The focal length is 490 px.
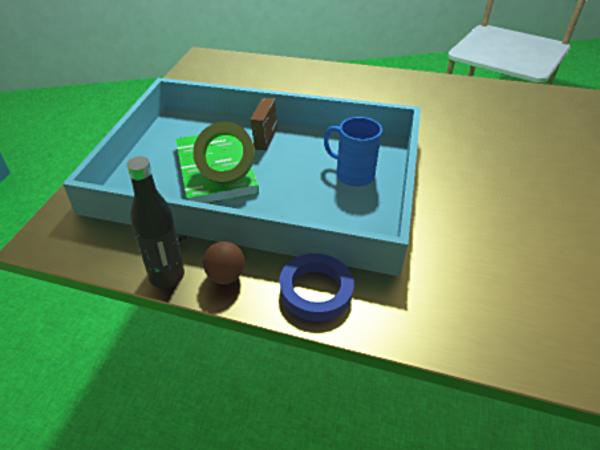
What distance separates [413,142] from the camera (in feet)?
3.10

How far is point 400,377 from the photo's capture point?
1.67 m

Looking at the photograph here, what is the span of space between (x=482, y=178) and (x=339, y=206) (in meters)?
0.29

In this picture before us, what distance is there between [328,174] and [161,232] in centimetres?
40.2

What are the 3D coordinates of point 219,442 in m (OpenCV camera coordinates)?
(-0.242, 0.649, 1.497)

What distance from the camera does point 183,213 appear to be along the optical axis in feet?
2.71

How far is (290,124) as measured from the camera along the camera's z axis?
43.95 inches

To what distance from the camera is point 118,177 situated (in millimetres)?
974

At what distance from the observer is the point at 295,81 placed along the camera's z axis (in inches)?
49.70

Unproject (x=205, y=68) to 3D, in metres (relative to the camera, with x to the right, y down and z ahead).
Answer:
(-0.259, -0.430, 1.315)

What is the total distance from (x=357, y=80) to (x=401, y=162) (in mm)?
354

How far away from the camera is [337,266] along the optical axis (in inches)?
31.20

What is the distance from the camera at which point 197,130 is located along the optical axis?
1.09m

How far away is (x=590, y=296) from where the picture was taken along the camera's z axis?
2.603 feet

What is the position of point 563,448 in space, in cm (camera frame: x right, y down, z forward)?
(75.5, 63.9, 153.1)

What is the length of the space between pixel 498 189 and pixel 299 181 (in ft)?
1.24

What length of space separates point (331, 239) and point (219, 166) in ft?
1.00

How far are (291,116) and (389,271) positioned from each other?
46.4 centimetres
